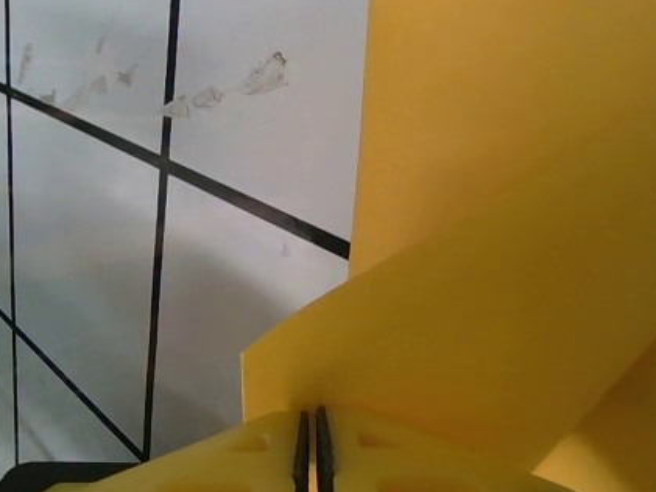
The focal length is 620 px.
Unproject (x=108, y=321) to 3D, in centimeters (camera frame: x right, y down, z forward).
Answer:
(-7.2, 2.5, 20.0)

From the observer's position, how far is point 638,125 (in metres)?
0.082

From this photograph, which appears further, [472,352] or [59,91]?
[59,91]

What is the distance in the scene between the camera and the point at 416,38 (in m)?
0.106

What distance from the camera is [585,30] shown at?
87 mm

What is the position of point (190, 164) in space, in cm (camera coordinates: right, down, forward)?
(-3.5, -2.1, 15.5)

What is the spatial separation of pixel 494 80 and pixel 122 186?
0.119m

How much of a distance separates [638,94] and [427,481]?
5.7cm

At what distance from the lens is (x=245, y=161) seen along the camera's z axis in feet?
0.463

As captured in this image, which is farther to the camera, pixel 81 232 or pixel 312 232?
pixel 81 232

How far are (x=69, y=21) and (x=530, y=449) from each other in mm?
171

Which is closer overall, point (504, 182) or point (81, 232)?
point (504, 182)

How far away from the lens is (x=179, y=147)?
0.157 metres

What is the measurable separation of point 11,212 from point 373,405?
0.200 m

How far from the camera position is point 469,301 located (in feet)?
0.279

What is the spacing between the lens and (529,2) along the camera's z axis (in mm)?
91

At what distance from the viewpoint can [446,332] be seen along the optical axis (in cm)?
8.6

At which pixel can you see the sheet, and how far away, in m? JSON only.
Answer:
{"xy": [550, 145], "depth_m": 0.093}
